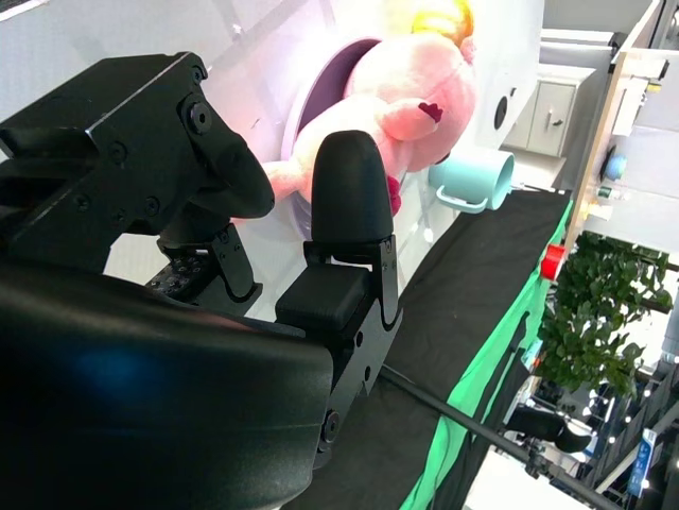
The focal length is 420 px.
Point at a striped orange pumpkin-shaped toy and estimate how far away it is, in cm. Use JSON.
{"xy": [441, 16], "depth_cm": 40.3}
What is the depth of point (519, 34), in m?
0.705
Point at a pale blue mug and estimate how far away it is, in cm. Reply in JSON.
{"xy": [477, 175], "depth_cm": 52.3}
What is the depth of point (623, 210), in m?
2.276
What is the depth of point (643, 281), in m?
3.860
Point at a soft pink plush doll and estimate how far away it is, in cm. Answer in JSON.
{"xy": [410, 101], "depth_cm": 27.1}
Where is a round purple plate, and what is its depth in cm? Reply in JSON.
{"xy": [317, 97], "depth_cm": 34.3}
